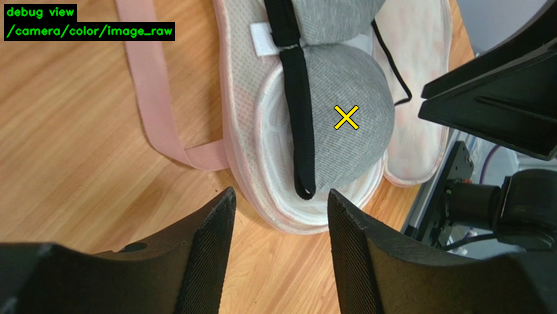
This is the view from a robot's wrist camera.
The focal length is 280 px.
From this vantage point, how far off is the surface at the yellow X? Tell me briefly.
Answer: Looks like 8 inches.
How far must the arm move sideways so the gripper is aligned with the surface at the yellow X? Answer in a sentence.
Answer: That's 2 inches right.
